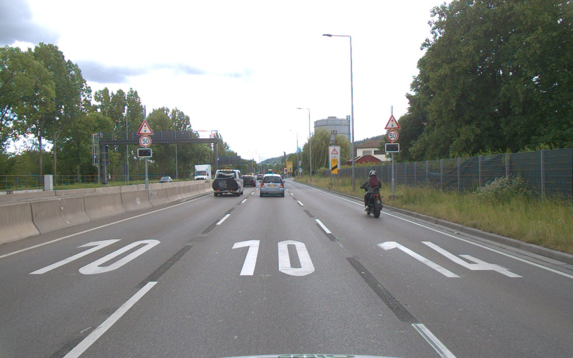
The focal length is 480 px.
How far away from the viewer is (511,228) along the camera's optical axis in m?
11.6

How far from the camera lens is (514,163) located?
18149mm

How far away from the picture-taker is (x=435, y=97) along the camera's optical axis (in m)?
31.3

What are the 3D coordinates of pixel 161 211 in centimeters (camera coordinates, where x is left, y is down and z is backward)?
(551, 143, -2041)

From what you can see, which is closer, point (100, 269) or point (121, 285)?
point (121, 285)

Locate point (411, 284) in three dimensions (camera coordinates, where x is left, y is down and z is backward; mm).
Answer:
(-1699, 1466, -6832)

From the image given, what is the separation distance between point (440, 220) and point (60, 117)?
55618mm

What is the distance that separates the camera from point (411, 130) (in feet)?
151

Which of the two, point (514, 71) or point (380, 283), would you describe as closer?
point (380, 283)

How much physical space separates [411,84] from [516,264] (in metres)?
41.0

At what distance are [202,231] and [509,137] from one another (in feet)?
73.2

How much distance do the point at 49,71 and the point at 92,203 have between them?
167 feet

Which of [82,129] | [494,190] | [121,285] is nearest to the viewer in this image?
[121,285]

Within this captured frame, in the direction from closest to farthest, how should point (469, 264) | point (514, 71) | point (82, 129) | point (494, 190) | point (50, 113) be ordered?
point (469, 264) → point (494, 190) → point (514, 71) → point (50, 113) → point (82, 129)

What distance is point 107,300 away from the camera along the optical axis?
230 inches

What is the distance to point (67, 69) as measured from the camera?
61.5m

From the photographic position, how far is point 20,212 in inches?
453

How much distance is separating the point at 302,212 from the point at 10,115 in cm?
4560

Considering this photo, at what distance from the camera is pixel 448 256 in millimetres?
9248

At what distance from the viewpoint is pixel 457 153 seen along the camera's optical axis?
2714cm

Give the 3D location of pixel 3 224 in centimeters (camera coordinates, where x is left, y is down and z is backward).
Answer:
(640, 103, -1071)

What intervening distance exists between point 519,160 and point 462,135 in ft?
38.0

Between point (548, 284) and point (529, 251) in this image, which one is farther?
point (529, 251)
